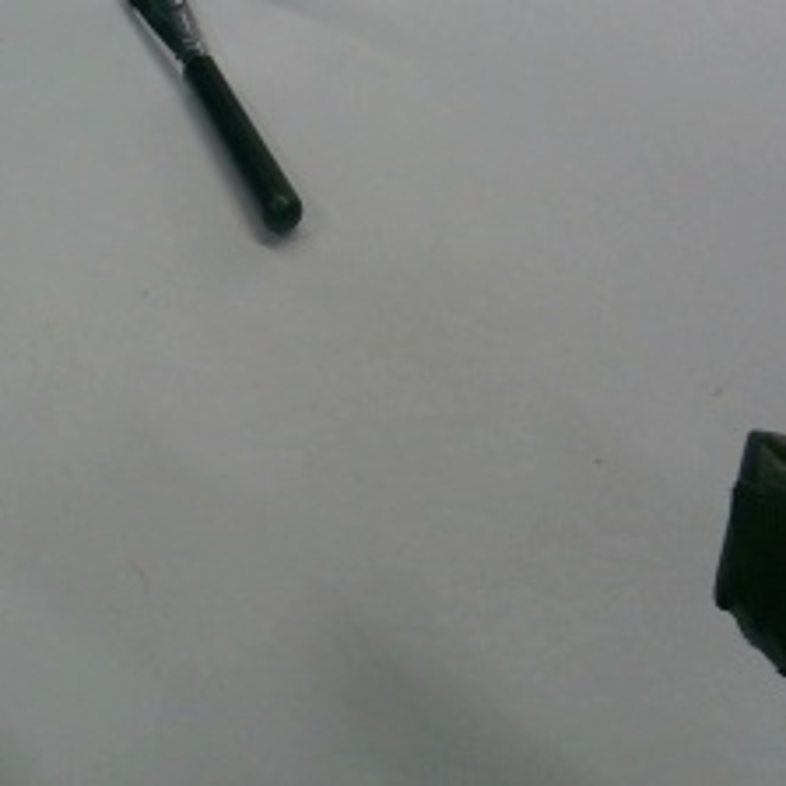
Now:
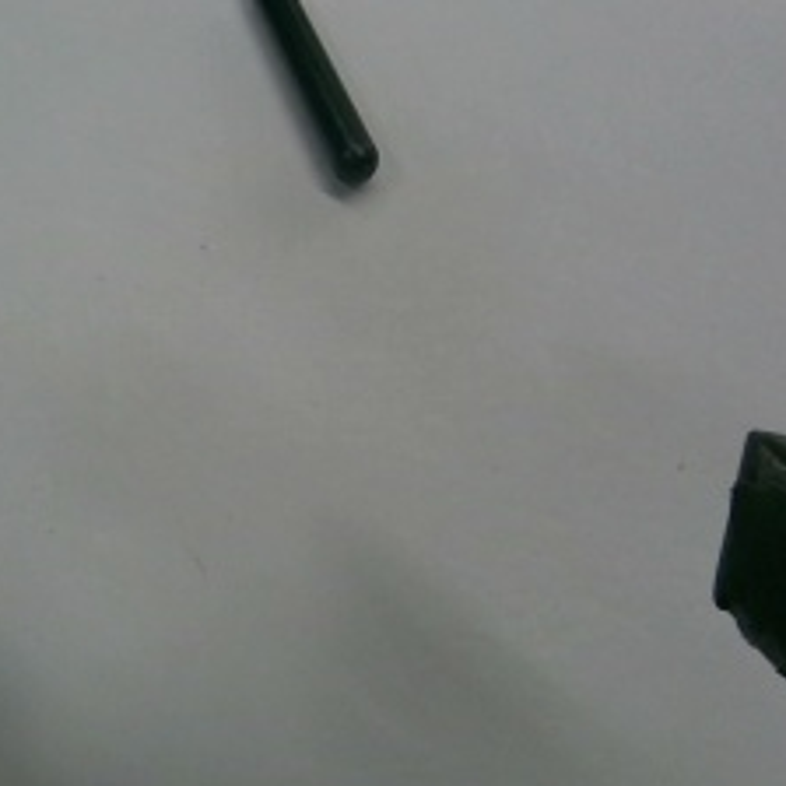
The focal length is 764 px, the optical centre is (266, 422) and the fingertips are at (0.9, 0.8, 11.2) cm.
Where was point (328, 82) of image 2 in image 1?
[253, 144]
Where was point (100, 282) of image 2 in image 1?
[48, 327]
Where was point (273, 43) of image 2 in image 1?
[205, 118]
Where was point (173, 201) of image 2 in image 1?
[116, 255]
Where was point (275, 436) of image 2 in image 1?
[217, 456]
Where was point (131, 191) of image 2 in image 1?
[77, 247]
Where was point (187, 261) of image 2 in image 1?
[130, 305]
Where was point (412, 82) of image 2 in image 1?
[332, 146]
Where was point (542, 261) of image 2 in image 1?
[458, 290]
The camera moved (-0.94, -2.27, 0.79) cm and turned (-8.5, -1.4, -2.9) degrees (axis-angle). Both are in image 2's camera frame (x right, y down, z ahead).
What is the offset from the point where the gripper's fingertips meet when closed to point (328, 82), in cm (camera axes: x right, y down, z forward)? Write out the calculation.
In image 1: (253, 144)
Lens distortion: small
With the camera's turn undone = (253, 144) rotated by (8.5, 1.4, 2.9) degrees = (290, 7)
Parallax in y = 7 − 82 = -75 px
Pixels from centre = 7 − 422 = -415 px
Depth = (focal length × move down − pixels from centre × move ahead) / parallax = (764 × (-2.27) − (-415) × 0.79) / (-75) = (-1734.28 − (-327.85)) / (-75) = -1406.43 / (-75) = 18.8 cm
Right of the camera = (x − centre x) × depth / focal length = (328 − 266) × 18.8 / 764 = 1.5 cm
Down from the camera = (y − centre y) × depth / focal length = (82 − 422) × 18.8 / 764 = -8.4 cm
From the fingertips = (right, down, depth) − fingertips = (1.5, -8.4, 18.8) − (0.9, 0.8, 11.2) = (0.6, -9.2, 7.6) cm
Between the fingers? no
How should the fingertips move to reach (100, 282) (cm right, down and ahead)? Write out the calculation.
In image 1: (48, 327)
Lens distortion: small
With the camera's turn undone = (48, 327) rotated by (8.5, 1.4, 2.9) degrees = (70, 199)
Parallax in y = 199 − 282 = -83 px
Pixels from centre = 199 − 422 = -223 px
Depth = (focal length × move down − pixels from centre × move ahead) / parallax = (764 × (-2.27) − (-223) × 0.79) / (-83) = (-1734.28 − (-176.17)) / (-83) = -1558.11 / (-83) = 18.8 cm
Right of the camera = (x − centre x) × depth / focal length = (100 − 266) × 18.8 / 764 = -4.1 cm
Down from the camera = (y − centre y) × depth / focal length = (282 − 422) × 18.8 / 764 = -3.4 cm
From the fingertips = (right, down, depth) − fingertips = (-4.1, -3.4, 18.8) − (0.9, 0.8, 11.2) = (-5.0, -4.2, 7.6) cm
Between the fingers? no
